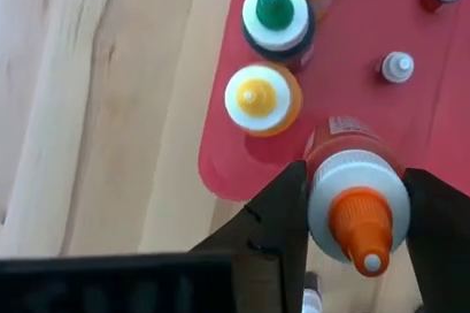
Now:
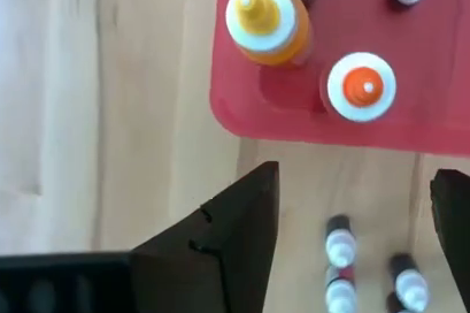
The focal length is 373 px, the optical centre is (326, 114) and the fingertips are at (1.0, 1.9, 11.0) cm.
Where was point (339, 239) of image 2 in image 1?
[307, 300]
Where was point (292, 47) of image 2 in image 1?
[285, 123]
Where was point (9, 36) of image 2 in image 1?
[0, 58]
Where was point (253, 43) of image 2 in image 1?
[250, 123]
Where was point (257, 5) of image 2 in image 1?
[258, 97]
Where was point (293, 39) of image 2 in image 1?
[286, 116]
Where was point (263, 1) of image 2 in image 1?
[263, 92]
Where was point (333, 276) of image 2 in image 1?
out of view
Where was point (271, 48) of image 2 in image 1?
[267, 128]
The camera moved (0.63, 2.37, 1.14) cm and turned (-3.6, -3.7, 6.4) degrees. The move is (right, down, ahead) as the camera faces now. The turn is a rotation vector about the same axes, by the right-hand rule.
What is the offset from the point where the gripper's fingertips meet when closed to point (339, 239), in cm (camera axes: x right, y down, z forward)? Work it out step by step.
Match in image 1: (307, 300)
Lens distortion: small
Corrected for the turn = (307, 300) rotated by (3.6, 3.7, -6.4) degrees = (350, 271)
Disparity in y = 271 - 239 = 32 px
Pixels from centre = 271 - 114 = 157 px
Depth = (focal length × move down - pixels from centre × move ahead) / disparity = (373 × 2.37 - 157 × 1.14) / 32 = (884.01 - 178.98) / 32 = 705.03 / 32 = 22.0 cm
Right of the camera = (x - centre x) × depth / focal length = (339 - 326) × 22.0 / 373 = 0.8 cm
Down from the camera = (y - centre y) × depth / focal length = (239 - 114) × 22.0 / 373 = 7.4 cm
Offset = (right, down, depth) - fingertips = (0.8, 7.4, 22.0) - (1.0, 1.9, 11.0) = (-0.2, 5.5, 11.0) cm
Between the fingers? no
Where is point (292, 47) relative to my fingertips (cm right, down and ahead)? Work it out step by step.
Match in image 1: (285, 123)
Lens distortion: small
Corrected for the turn = (285, 123) rotated by (3.6, 3.7, -6.4) degrees = (309, 103)
Disparity in y = 103 - 47 = 56 px
Pixels from centre = 103 - 114 = -11 px
Depth = (focal length × move down - pixels from centre × move ahead) / disparity = (373 × 2.37 - (-11) × 1.14) / 56 = (884.01 - (-12.54)) / 56 = 896.55 / 56 = 16.0 cm
Right of the camera = (x - centre x) × depth / focal length = (292 - 326) × 16.0 / 373 = -1.5 cm
Down from the camera = (y - centre y) × depth / focal length = (47 - 114) × 16.0 / 373 = -2.9 cm
Offset = (right, down, depth) - fingertips = (-1.5, -2.9, 16.0) - (1.0, 1.9, 11.0) = (-2.5, -4.8, 5.0) cm
Between the fingers? no
